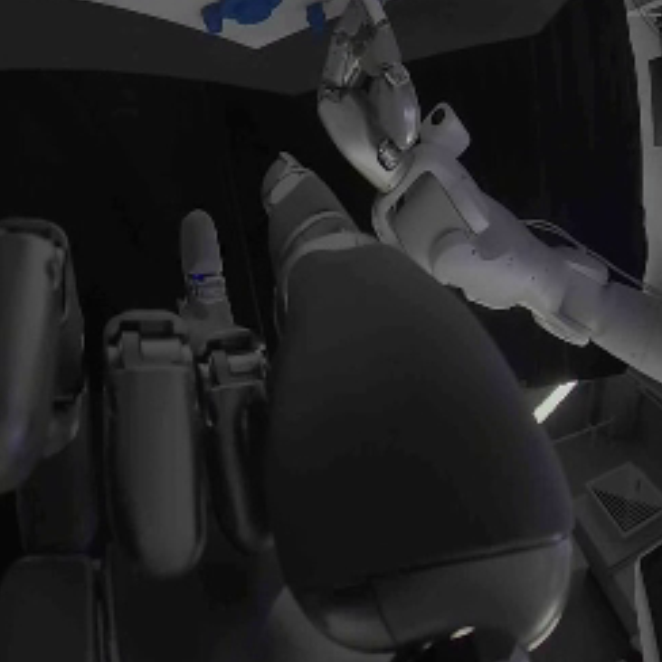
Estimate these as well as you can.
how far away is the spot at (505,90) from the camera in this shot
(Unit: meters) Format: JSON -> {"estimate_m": 1.081}
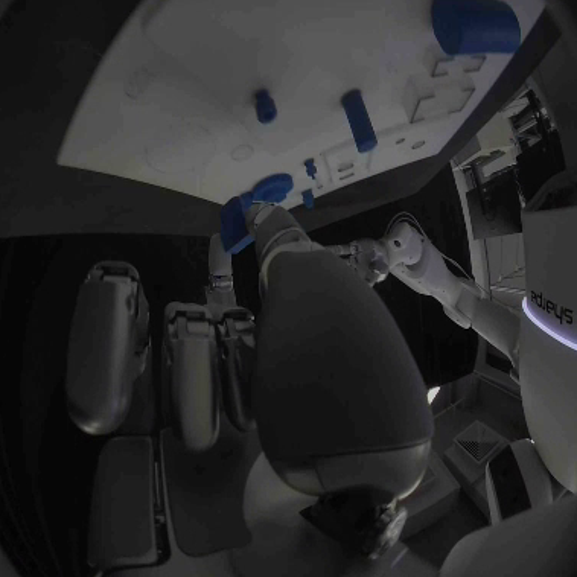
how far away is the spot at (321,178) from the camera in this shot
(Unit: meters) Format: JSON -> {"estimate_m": 0.317}
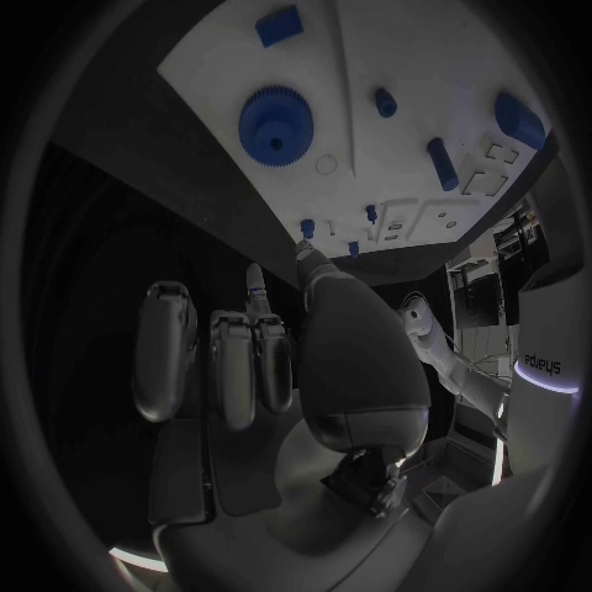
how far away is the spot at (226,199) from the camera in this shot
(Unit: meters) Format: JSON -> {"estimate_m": 0.197}
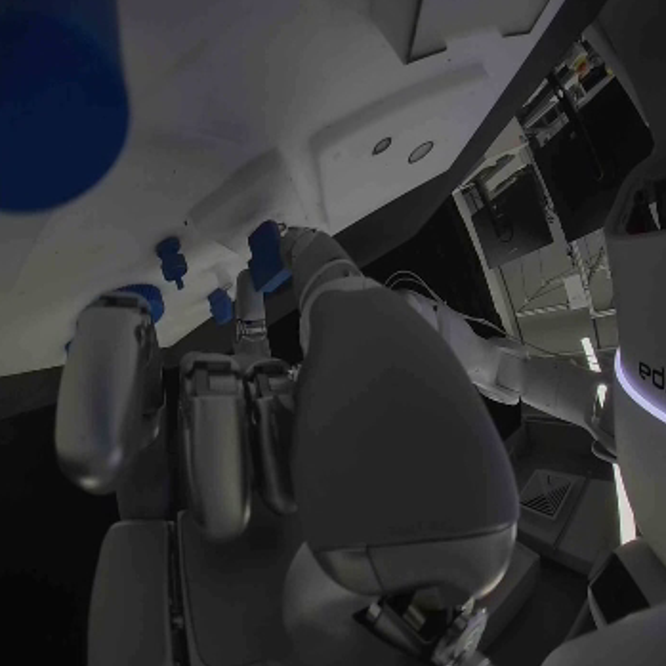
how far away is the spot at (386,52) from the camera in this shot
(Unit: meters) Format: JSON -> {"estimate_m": 0.079}
